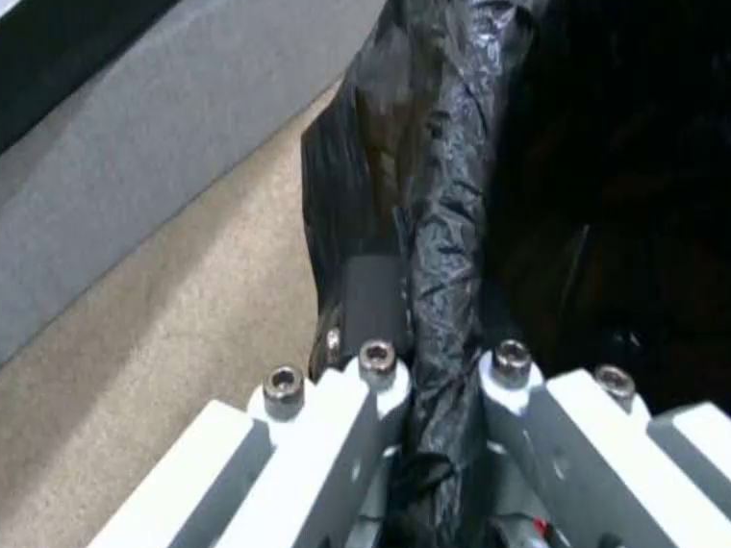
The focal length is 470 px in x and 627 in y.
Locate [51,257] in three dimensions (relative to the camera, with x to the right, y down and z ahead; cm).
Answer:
(-31.5, -1.3, 47.1)

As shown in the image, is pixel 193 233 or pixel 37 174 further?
pixel 193 233

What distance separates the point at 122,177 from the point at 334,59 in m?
0.31

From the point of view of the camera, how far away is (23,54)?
1.087ft

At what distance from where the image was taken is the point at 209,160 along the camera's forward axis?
1.872 ft

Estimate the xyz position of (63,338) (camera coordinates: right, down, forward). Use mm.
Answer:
(-323, 52, 506)

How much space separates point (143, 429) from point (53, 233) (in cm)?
16.9

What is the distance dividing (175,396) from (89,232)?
0.525 ft

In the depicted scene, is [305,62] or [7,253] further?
[305,62]

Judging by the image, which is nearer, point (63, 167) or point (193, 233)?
point (63, 167)

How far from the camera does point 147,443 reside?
0.46 m

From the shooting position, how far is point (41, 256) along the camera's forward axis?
1.518 feet

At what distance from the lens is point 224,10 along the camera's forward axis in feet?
1.60

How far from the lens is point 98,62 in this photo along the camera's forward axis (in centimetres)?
40.7

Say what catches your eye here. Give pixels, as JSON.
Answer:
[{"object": "bin liner", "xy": [487, 141]}]

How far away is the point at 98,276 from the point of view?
53.1 cm

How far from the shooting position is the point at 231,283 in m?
0.54

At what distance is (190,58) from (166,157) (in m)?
0.09
